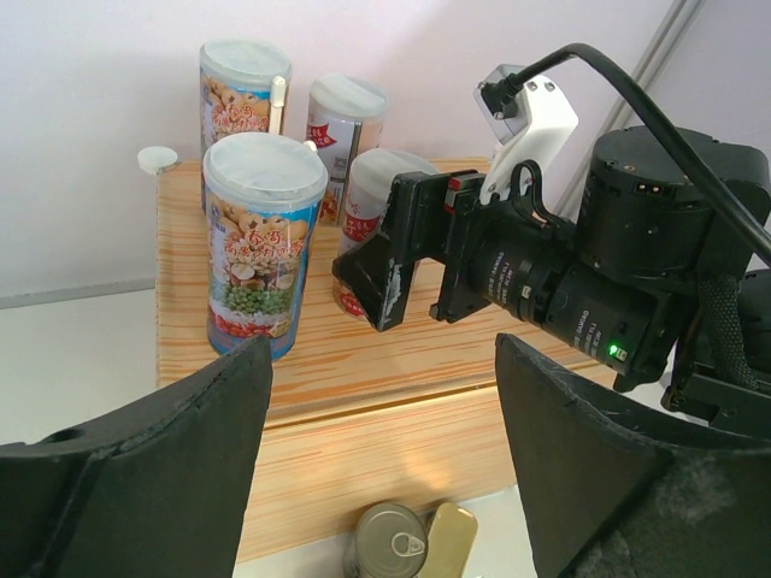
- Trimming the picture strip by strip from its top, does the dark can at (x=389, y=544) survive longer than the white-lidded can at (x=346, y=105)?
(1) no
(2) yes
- 2
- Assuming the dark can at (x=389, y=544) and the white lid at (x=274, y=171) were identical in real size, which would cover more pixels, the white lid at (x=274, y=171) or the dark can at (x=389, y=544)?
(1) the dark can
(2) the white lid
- 2
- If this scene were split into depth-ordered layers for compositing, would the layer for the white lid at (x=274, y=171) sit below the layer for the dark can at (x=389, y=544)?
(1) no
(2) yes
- 1
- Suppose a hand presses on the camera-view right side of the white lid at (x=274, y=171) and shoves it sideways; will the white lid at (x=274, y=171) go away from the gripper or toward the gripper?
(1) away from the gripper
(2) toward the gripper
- 1
